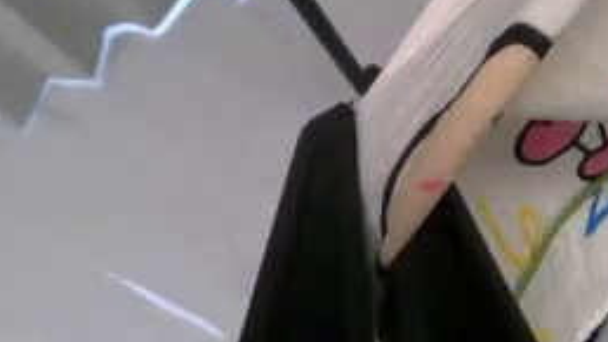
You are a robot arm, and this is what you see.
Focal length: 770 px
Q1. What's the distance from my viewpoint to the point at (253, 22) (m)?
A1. 1.43

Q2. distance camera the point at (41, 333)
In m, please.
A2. 1.29

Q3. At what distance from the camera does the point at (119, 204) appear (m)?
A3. 1.35

